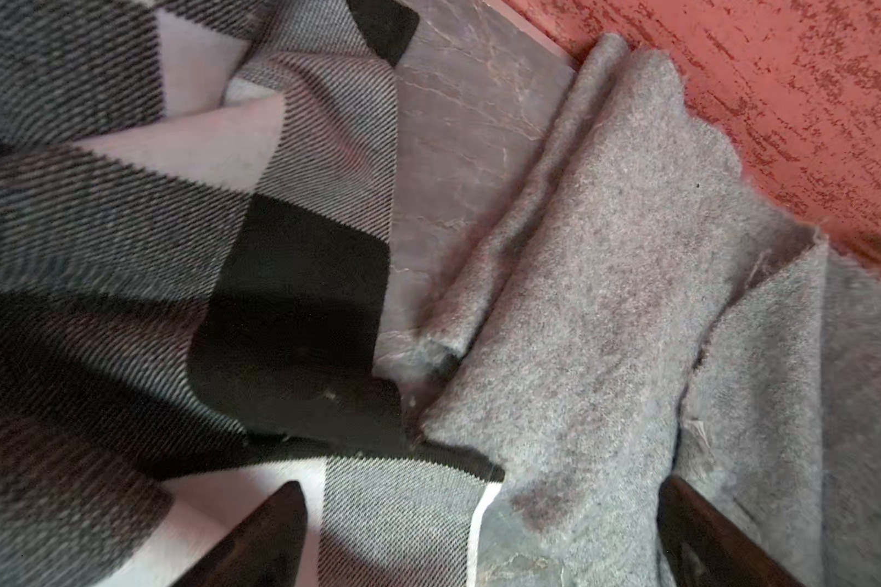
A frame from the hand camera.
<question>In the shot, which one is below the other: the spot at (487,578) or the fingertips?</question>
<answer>the spot at (487,578)</answer>
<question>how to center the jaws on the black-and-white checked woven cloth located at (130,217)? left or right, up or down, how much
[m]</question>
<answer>0.120 left / 0.051 up</answer>
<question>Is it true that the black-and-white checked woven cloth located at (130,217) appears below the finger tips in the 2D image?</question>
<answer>no</answer>
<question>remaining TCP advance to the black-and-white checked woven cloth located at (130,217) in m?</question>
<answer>0.060</answer>
